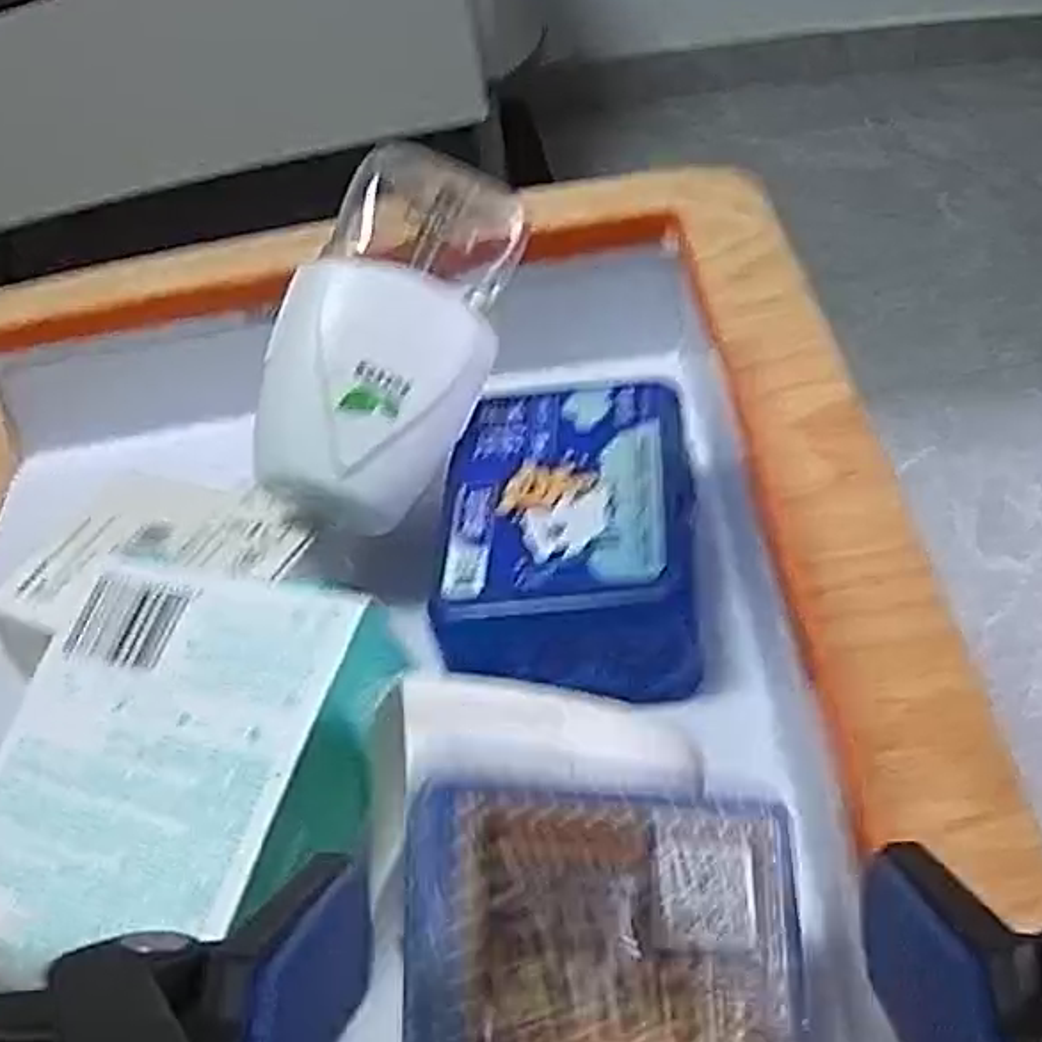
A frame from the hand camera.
Q1. Which would a vertical shutter slit moving right-to-left across the frame expose last, the white bottle at pixel <381, 351> or the blue packet at pixel <568, 488>?
A1. the white bottle

Q2. If the camera image is displayed rotated a half-turn, which side, left or right, would the blue packet at pixel <568, 488> be on relative to the white bottle at pixel <381, 351>?
A2. left

